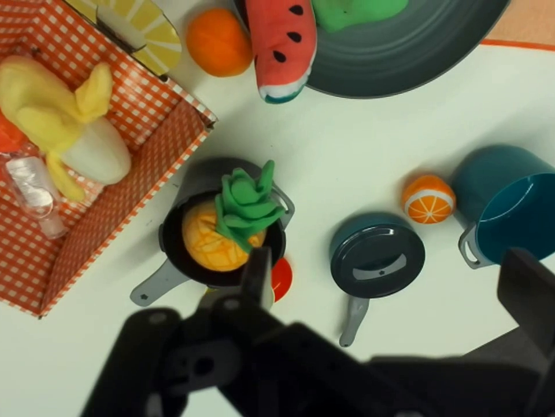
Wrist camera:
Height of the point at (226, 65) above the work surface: 37 millimetres
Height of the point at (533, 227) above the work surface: 51 millimetres
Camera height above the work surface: 409 millimetres
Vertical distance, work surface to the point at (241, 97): 0 millimetres
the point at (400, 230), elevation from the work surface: 31 millimetres
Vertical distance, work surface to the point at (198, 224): 87 millimetres
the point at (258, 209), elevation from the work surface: 114 millimetres
